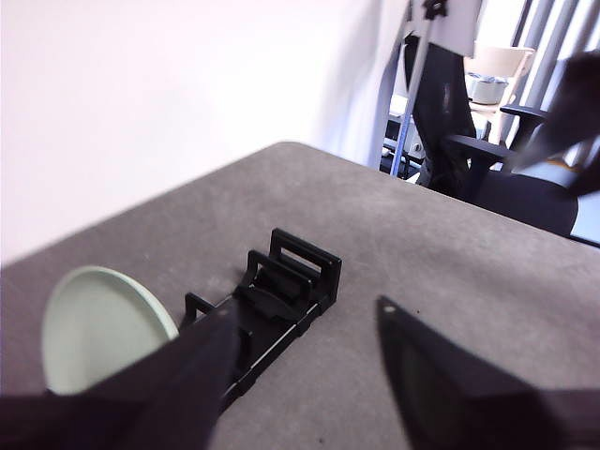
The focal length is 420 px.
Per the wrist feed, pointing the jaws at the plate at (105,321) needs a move down.
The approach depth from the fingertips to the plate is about 236 mm.
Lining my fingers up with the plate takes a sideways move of 193 mm left.
